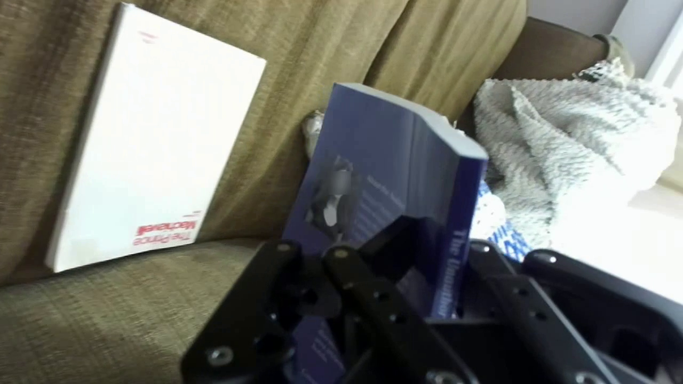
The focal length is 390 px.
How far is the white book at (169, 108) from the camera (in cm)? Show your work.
Real size ~ 18.5 cm
Edges: (124, 255), (194, 30)
Size in the image = sqrt((194 - 124)**2 + (255 - 30)**2) = 236 px
Depth = focal length * real size / size in the image = 390 * 18.5 / 236 = 30.6 cm
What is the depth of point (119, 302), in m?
0.293
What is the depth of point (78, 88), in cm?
23.4
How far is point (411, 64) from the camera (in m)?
0.574
